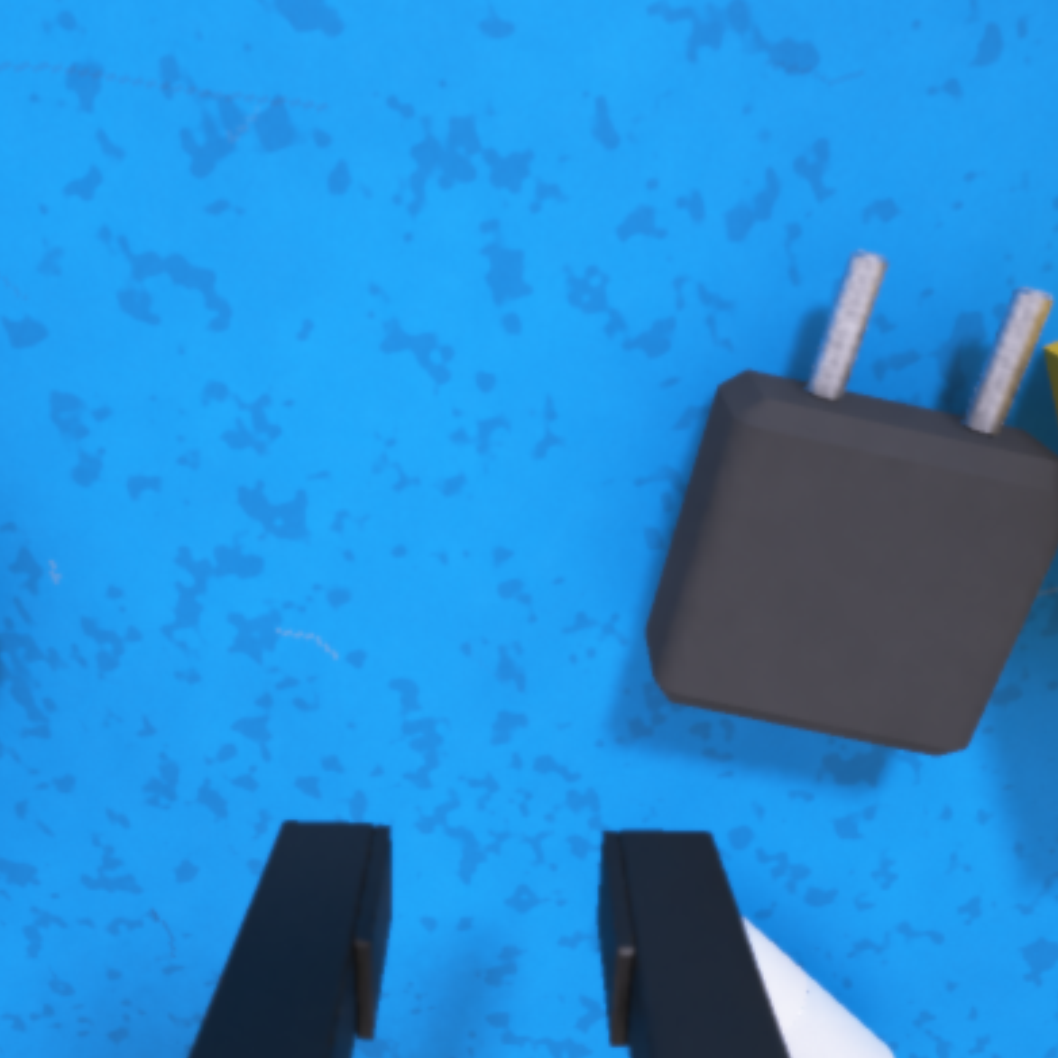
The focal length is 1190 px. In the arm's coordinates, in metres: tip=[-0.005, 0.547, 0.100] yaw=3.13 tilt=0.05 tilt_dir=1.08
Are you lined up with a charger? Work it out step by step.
Charger: pixel (859, 545)
Going straight down, the gripper lands at: (512, 575)
Error right in the picture: about 0.040 m
Error up in the picture: about 0.013 m
Picture right, in the arm's axes = (cos(yaw), sin(yaw)) = (cos(3.13), sin(3.13)) = (-1.000, 0.012)
Picture up, in the arm's axes = (-sin(yaw), cos(yaw)) = (-0.012, -1.000)
Move = error right * picture right + error up * picture up = 0.040 * (-1.000, 0.012) + 0.013 * (-0.012, -1.000) = (-0.040, -0.013) m
Goal = tip + move = (-0.005, 0.547) + (-0.040, -0.013) = (-0.045, 0.534) m
Length of the move = sqrt((-0.040)^2 + (-0.013)^2) = 0.042 m
Lined up (within 0.02 m)? 0.042 >= 0.02, so no
